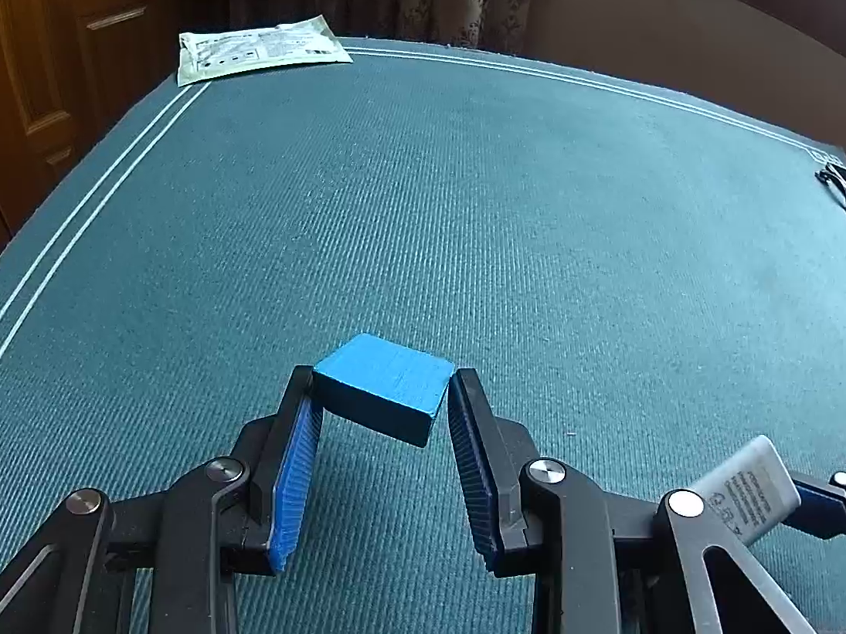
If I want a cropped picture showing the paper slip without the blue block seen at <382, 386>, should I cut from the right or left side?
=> Right
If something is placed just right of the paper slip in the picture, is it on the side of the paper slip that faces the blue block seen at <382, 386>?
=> Yes
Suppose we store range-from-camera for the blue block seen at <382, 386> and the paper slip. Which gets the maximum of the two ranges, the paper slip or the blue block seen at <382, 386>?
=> The paper slip
